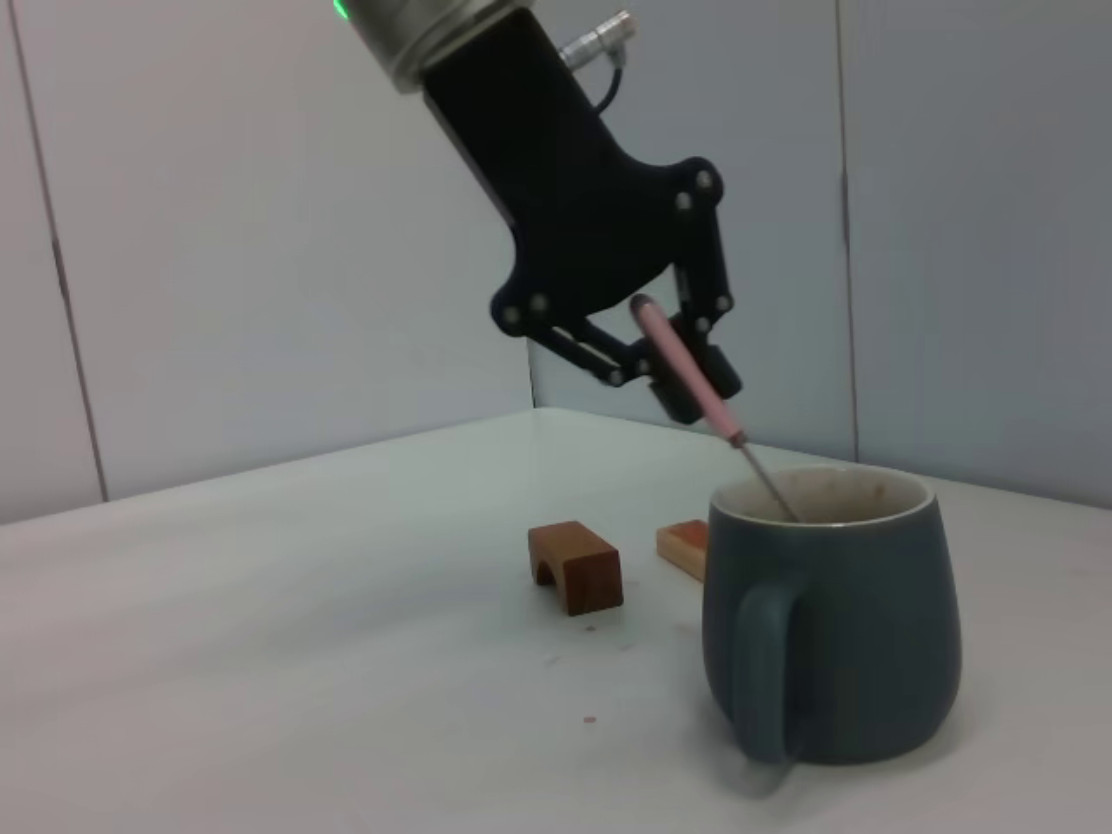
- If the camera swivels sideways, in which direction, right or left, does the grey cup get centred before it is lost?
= right
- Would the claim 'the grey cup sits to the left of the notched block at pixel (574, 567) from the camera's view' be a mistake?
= yes
